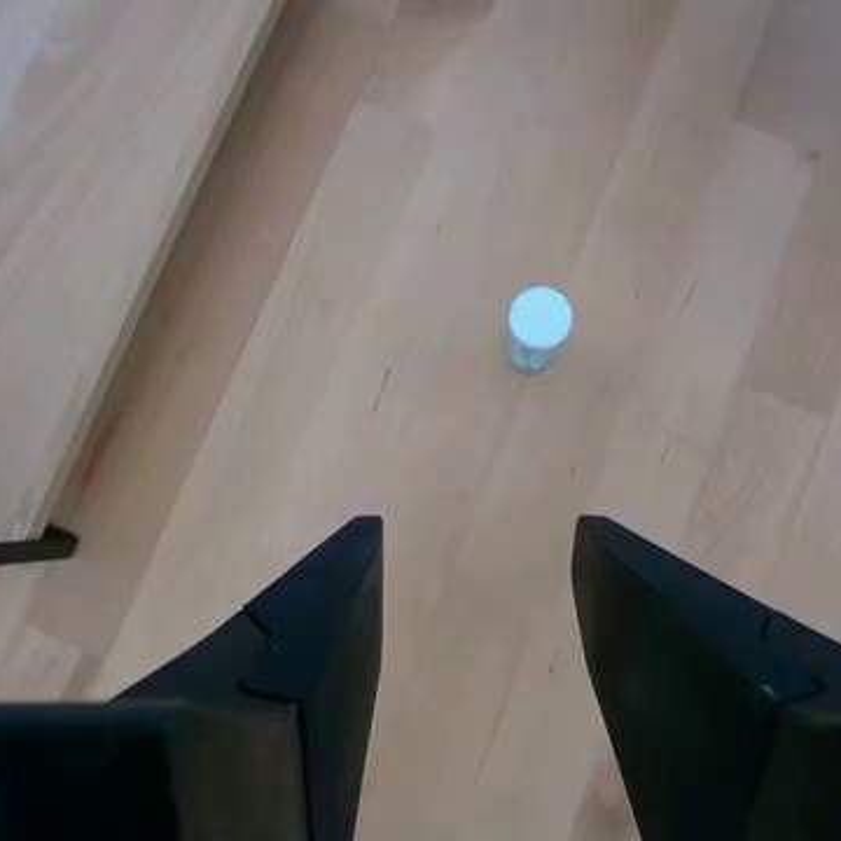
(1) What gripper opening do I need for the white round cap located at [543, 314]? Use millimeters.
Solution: About 26 millimeters.
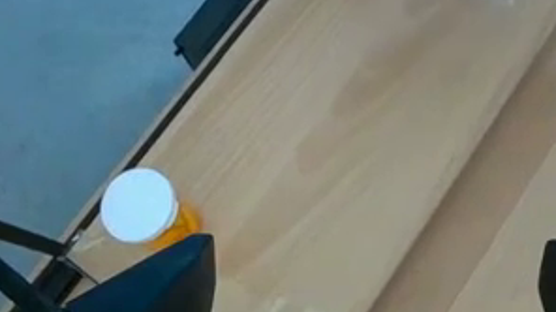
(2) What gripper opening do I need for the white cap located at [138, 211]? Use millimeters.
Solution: About 46 millimeters.
